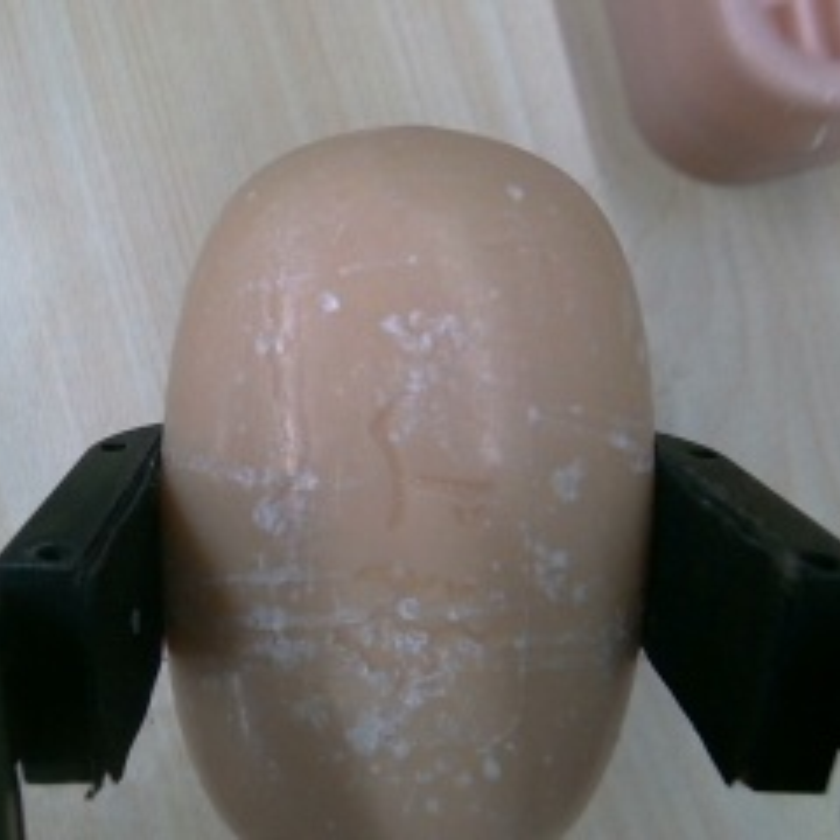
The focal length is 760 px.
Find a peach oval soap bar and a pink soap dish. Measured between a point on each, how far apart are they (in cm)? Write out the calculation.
Peach oval soap bar: at (407, 442), depth ≈ 7.0 cm
Pink soap dish: at (778, 85), depth ≈ 11.4 cm
Gap in the image plane ≈ 8.1 cm
Depth gap = 11.4 − 7.0 = 4.4 cm
Total distance = √(gap in the image plane² + depth gap²) = √(8.1² + 4.4²) = 9.2 cm
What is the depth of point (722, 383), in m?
0.15
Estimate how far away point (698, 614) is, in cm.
7.7
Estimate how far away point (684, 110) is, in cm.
13.3
